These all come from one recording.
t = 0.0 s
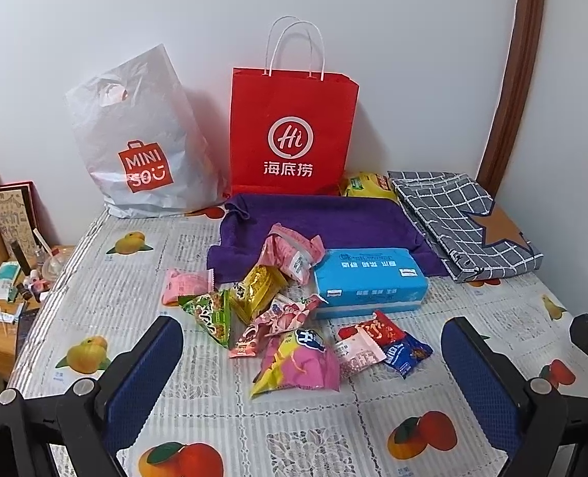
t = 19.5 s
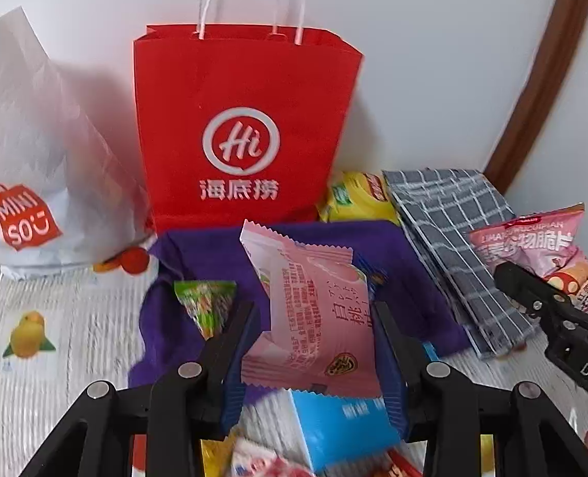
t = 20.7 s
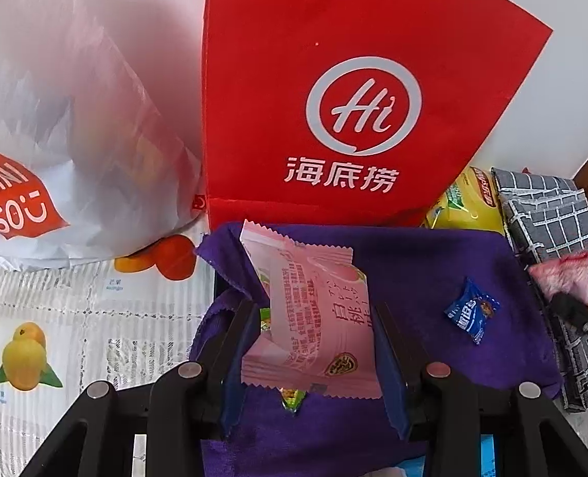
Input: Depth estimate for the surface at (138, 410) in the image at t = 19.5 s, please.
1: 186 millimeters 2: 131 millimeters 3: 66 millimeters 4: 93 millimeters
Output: 3
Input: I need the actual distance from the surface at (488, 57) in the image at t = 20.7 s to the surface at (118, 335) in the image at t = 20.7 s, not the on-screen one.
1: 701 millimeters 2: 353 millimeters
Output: 2
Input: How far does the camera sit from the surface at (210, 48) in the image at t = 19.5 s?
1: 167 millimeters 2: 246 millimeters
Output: 2
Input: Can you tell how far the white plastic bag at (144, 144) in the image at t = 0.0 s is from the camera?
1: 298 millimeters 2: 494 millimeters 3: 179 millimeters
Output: 2
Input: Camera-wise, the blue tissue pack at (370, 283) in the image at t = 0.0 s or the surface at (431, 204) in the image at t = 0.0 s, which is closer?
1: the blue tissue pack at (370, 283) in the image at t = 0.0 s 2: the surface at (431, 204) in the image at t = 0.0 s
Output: 1
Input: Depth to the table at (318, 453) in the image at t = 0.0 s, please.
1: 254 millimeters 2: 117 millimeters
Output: 1
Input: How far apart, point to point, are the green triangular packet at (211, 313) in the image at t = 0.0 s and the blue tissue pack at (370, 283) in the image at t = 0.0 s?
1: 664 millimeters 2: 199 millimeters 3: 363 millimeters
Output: 2
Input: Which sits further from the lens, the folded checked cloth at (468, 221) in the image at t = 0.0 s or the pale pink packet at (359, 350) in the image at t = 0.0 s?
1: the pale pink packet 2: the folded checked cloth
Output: 2
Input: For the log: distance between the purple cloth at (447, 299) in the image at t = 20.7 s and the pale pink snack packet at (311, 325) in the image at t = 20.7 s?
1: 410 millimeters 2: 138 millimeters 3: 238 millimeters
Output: 3
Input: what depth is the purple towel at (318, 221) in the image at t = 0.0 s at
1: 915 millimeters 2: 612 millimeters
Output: 2
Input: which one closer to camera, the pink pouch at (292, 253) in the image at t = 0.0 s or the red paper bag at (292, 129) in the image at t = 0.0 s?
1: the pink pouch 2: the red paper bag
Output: 1
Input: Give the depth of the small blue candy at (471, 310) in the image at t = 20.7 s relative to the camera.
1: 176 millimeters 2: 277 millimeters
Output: 2
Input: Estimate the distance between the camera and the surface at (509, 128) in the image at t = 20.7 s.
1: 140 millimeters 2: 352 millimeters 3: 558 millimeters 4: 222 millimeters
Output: 2
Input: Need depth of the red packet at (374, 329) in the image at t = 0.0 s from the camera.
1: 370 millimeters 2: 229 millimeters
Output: 1
